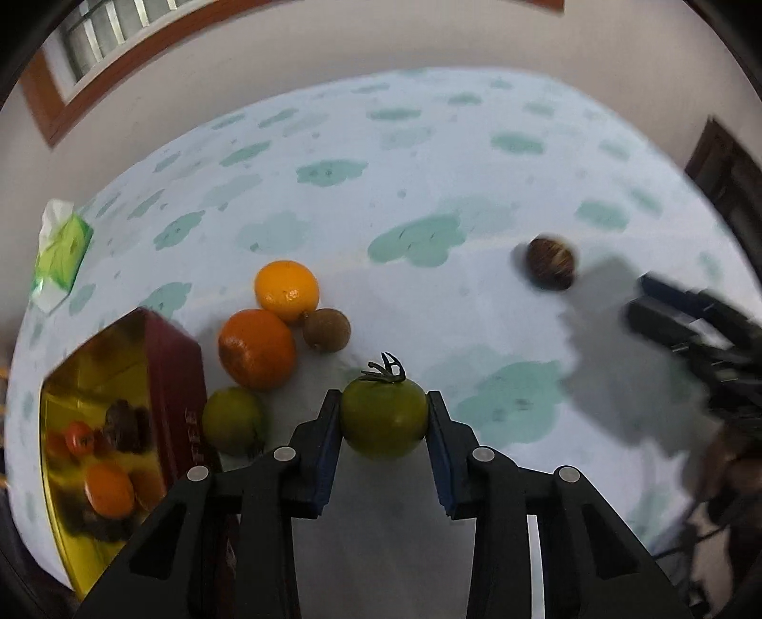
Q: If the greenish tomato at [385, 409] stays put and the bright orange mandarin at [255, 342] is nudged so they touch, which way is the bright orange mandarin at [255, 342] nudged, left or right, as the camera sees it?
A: right
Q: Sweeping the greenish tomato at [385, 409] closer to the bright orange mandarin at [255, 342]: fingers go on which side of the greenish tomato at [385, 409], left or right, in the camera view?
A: right
